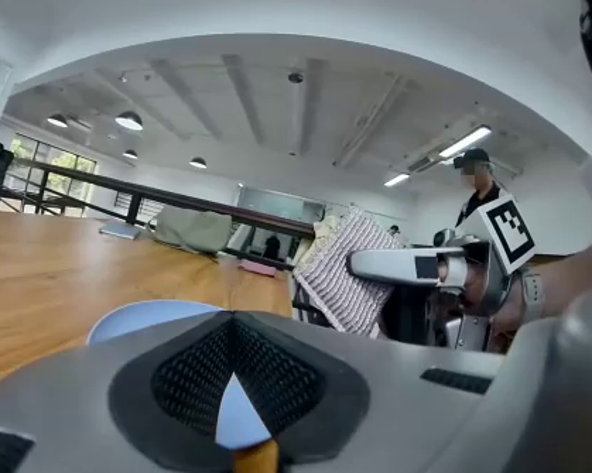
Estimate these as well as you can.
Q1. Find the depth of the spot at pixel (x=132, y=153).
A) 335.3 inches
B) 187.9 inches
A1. B

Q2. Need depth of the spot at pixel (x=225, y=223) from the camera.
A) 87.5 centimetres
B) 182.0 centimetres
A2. A

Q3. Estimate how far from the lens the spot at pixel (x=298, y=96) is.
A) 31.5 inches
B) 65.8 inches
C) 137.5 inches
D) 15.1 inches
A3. C

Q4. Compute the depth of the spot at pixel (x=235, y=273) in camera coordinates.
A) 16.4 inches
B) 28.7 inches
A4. B

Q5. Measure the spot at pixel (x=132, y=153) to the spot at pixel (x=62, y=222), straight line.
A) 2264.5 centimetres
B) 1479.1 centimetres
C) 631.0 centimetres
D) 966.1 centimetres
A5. C

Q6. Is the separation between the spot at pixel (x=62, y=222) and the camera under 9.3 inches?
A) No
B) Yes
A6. A

